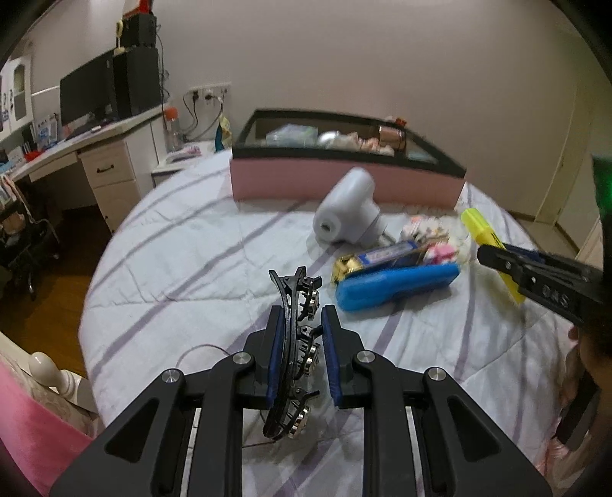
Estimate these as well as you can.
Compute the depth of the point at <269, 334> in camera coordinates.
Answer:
9.3 centimeters
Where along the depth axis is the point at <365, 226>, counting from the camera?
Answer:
17.8 centimeters
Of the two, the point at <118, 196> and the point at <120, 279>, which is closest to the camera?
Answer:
the point at <120, 279>
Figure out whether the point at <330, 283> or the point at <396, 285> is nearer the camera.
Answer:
the point at <396, 285>
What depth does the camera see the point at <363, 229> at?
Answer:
17.9 centimeters
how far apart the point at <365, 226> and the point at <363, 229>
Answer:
0.3 centimeters
